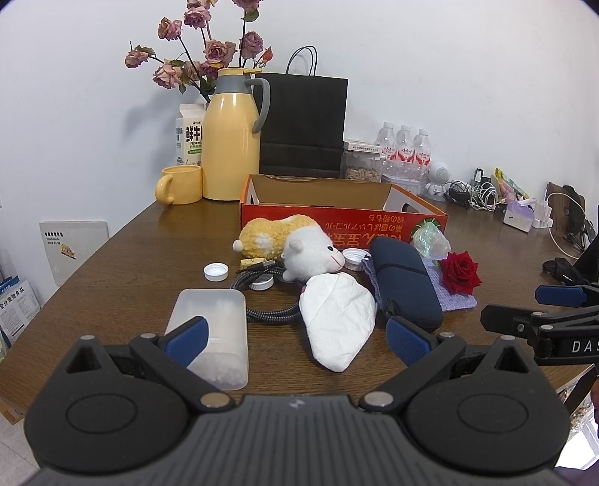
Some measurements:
Assess if pixel (155, 234) is at a larger distance from the camera than pixel (68, 270). Answer: no
quick q: the desk at (150, 247) under 0.7 metres from the cam? Answer: yes
Given 0.27 metres, is pixel (327, 106) nearer the camera than that? Answer: no
i need the depth for pixel (151, 320)
Give it in meters. Answer: 0.247 metres
Checking: how far is pixel (512, 97) from my camera right now in meters? Answer: 0.741 metres
